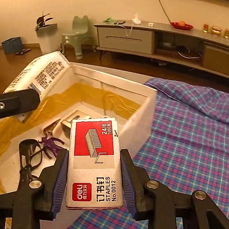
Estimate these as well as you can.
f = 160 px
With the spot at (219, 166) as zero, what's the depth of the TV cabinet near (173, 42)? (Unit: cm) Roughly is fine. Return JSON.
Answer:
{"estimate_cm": 126}
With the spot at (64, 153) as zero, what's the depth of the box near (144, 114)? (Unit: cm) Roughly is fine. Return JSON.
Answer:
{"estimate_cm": 15}
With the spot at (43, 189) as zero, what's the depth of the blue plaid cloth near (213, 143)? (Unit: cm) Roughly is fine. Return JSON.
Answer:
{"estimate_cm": 26}
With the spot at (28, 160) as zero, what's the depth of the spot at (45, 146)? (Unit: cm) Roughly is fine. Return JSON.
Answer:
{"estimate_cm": 5}
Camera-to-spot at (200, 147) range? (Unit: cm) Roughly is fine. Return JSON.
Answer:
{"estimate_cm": 32}
